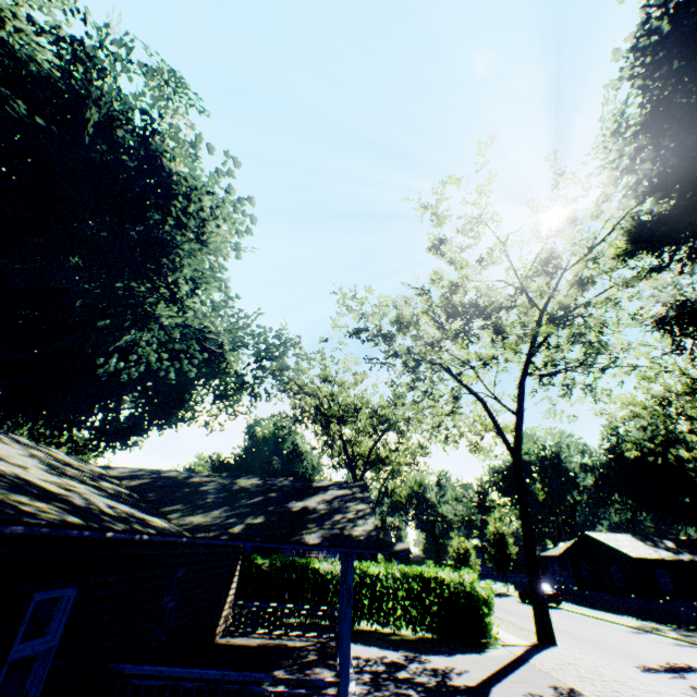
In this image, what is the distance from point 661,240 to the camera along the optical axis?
61.6 ft

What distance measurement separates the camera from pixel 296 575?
1920 cm

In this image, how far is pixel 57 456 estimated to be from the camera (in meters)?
10.2

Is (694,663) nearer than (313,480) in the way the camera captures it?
No

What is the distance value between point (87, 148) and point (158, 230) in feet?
11.7

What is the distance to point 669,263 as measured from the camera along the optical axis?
20.0 meters

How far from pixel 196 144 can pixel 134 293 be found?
38.5ft

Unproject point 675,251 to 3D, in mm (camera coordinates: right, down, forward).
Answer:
(18502, -5511, 19703)

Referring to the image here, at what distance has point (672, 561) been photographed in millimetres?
33219

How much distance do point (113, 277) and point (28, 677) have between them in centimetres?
1173

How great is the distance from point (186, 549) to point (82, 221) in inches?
477

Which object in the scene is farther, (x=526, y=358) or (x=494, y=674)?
(x=526, y=358)

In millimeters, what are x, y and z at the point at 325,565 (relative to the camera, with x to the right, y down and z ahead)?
(-1279, 11865, 19031)

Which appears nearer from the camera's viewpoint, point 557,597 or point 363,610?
point 363,610

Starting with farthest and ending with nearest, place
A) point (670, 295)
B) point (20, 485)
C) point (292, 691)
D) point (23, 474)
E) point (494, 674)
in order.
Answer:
point (670, 295)
point (494, 674)
point (292, 691)
point (23, 474)
point (20, 485)

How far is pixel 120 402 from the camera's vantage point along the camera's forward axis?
23.2 metres

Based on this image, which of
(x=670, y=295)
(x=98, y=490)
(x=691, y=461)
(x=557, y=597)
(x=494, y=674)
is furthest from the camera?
(x=691, y=461)

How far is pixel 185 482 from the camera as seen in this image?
12125 millimetres

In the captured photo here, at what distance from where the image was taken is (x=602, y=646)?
17.5 meters

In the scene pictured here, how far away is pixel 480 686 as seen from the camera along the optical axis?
11.0 meters

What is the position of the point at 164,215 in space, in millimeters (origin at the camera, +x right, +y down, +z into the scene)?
(-8293, -6029, 15750)

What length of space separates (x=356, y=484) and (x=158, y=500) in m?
6.81

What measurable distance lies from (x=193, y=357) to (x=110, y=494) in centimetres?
1418
